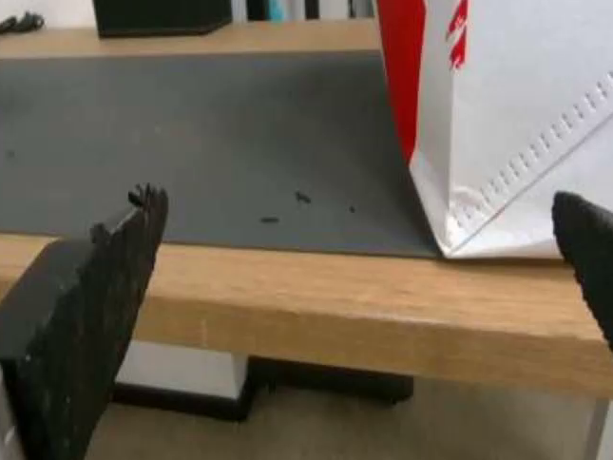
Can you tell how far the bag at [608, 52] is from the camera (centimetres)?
Roughly 19.5 cm
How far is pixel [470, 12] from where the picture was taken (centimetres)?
Roughly 20.3 cm
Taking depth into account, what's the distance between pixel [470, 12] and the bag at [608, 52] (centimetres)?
Roughly 6.1 cm
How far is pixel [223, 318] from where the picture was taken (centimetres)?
Roughly 25.2 cm
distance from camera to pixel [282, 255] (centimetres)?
Roughly 26.9 cm
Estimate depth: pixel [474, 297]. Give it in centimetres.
Roughly 23.3 cm
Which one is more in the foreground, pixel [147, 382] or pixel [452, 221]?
Pixel [452, 221]
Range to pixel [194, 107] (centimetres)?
Roughly 47.6 cm
